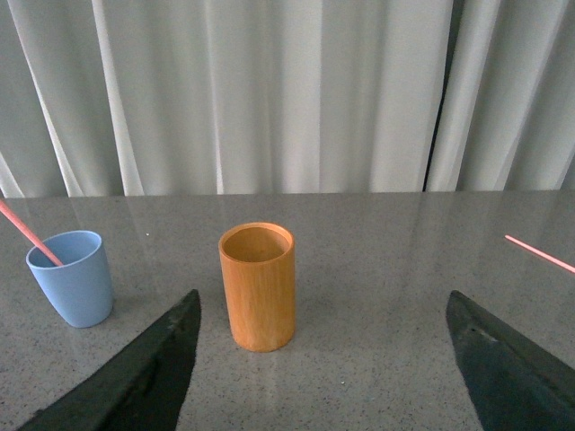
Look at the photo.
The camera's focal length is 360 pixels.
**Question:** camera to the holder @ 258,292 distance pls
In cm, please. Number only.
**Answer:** 35.9

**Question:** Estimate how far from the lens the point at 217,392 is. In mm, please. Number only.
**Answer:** 366

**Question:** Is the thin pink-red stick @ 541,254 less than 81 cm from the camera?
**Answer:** Yes.

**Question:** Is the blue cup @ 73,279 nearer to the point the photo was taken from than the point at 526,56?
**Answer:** Yes.

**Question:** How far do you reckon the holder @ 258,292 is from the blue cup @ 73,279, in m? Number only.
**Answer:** 0.209

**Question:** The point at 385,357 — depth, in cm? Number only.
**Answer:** 40.2

